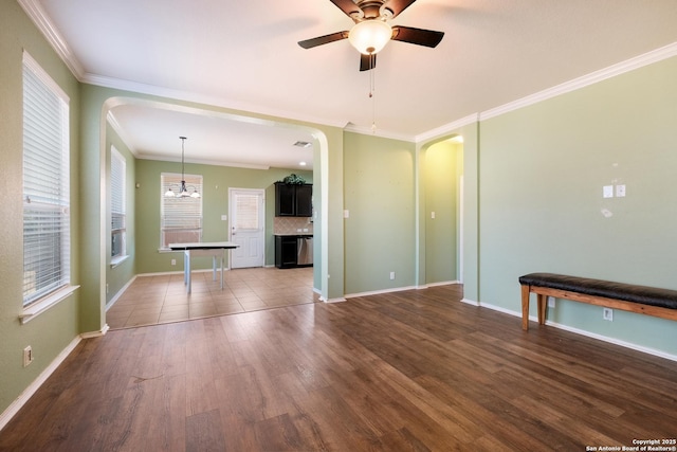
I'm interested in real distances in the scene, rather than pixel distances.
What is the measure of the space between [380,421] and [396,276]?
134 inches

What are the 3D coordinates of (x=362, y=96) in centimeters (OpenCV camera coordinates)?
(28, -151, 356)

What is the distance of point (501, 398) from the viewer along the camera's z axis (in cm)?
202

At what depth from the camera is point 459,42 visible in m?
2.47

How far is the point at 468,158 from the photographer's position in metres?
4.34

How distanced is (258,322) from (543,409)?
278cm

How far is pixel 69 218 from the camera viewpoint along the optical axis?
2793 mm

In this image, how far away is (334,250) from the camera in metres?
4.43

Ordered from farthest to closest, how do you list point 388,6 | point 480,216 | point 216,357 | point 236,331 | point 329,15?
point 480,216
point 236,331
point 216,357
point 329,15
point 388,6

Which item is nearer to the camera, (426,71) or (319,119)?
(426,71)

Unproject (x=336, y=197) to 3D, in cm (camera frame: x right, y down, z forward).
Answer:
(-2, -42, 444)

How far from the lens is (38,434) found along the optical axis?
66.2 inches

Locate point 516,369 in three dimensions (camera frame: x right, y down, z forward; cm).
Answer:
(141, 114, 241)

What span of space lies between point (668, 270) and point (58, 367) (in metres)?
5.15

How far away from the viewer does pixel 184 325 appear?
3467 mm

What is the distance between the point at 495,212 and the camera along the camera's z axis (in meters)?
4.03

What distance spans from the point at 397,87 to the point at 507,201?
2.01m

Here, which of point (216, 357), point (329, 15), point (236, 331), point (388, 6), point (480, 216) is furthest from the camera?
point (480, 216)

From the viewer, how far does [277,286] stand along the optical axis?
559cm

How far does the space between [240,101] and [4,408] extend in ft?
10.8

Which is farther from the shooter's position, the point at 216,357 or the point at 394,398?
the point at 216,357

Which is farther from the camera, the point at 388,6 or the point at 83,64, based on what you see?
the point at 83,64

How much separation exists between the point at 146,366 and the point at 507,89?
4.43 m
